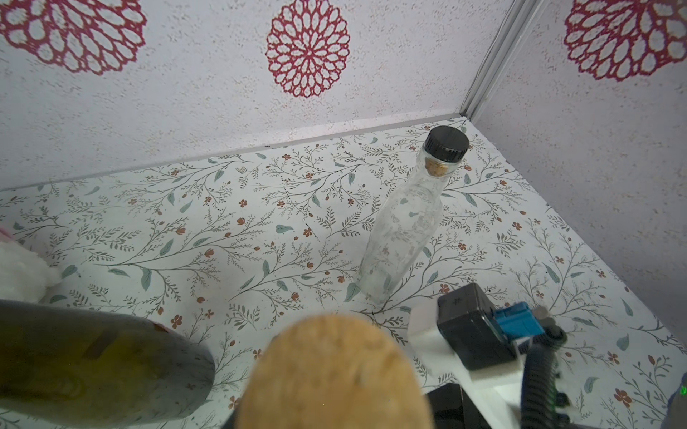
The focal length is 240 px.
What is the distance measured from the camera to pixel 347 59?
510 mm

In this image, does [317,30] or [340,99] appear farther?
[340,99]

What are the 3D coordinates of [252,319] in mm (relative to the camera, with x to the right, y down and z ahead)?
(-109, 147, 350)

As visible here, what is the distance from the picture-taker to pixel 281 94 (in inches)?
20.63

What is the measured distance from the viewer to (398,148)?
22.18 inches

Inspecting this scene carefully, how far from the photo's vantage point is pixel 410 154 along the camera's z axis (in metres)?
0.55

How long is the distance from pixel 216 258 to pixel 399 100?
1.815 ft

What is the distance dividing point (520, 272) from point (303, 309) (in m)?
0.36

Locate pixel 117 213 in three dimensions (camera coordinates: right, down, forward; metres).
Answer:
(-0.383, 0.003, 0.441)

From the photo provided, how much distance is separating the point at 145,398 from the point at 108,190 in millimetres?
426

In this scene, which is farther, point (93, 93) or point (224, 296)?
point (93, 93)

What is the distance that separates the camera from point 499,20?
21.37 inches

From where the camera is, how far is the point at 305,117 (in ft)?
1.91

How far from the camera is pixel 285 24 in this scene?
43.1 centimetres

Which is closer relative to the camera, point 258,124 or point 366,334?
point 366,334

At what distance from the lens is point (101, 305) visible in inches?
13.90

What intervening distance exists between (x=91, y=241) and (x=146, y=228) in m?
0.08
